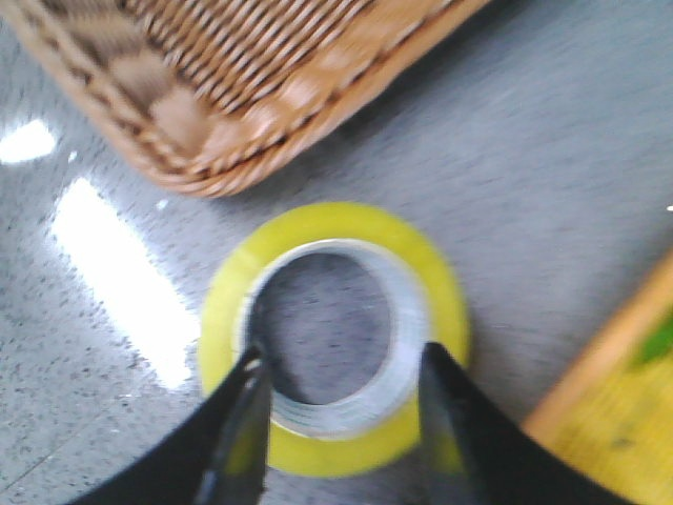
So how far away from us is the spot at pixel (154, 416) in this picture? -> 24 centimetres.
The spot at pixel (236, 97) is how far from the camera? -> 24 centimetres.
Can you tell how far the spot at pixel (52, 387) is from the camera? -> 23 centimetres.
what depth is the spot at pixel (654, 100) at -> 28 centimetres.
